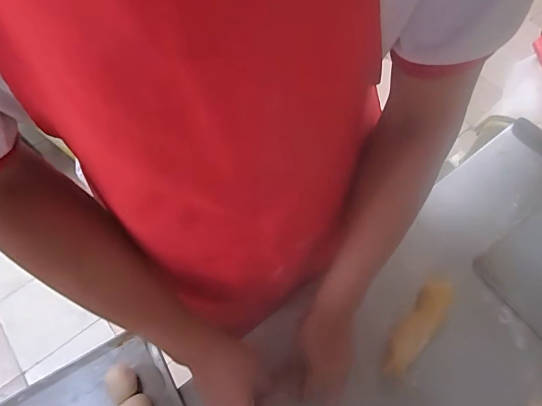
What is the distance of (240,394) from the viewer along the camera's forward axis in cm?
44.8

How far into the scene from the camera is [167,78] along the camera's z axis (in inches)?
7.06

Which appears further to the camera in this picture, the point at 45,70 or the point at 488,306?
the point at 488,306

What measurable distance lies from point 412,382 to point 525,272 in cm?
26.3

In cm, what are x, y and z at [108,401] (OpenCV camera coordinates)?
(-21.0, 26.6, 50.8)

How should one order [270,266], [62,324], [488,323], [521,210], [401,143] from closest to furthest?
[401,143] < [270,266] < [488,323] < [521,210] < [62,324]

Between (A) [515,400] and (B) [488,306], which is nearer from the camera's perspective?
(A) [515,400]

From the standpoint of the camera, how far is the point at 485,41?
225 millimetres

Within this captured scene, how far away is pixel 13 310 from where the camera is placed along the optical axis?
148.4 centimetres

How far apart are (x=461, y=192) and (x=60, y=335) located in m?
1.47

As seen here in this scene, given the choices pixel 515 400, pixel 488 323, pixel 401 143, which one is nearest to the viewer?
pixel 401 143

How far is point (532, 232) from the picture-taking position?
0.55m

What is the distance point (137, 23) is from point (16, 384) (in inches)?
62.70

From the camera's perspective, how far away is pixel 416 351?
1.638 feet

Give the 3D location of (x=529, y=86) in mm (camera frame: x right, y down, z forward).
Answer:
(633, -285, 793)

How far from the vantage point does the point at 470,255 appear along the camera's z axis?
1.847 feet

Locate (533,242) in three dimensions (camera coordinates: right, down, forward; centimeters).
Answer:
(44.9, 6.7, 54.6)

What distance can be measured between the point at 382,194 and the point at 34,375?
1.48m

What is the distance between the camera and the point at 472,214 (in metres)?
0.59

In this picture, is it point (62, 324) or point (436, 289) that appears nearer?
point (436, 289)

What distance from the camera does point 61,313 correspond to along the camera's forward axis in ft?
4.86

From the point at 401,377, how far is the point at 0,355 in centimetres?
148.3

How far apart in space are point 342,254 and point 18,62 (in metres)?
0.33
